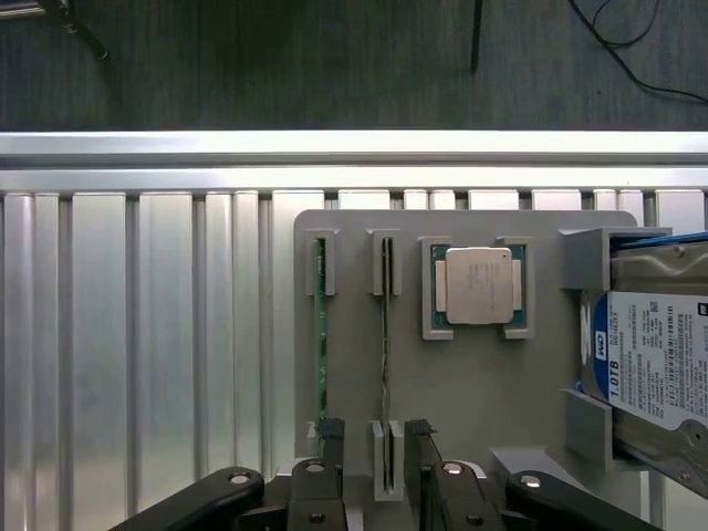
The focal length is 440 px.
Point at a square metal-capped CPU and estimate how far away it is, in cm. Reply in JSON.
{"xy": [478, 271], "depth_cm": 24.4}
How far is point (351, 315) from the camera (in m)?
0.254
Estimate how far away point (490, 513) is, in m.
0.083
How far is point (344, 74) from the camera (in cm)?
111.8
